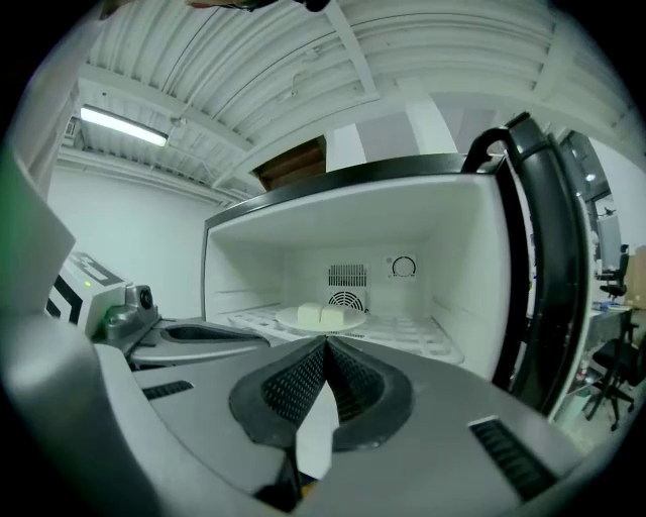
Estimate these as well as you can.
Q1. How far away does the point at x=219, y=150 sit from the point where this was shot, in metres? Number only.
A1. 2.12

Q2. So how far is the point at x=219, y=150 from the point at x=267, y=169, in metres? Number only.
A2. 1.00

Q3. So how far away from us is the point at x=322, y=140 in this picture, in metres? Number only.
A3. 2.02

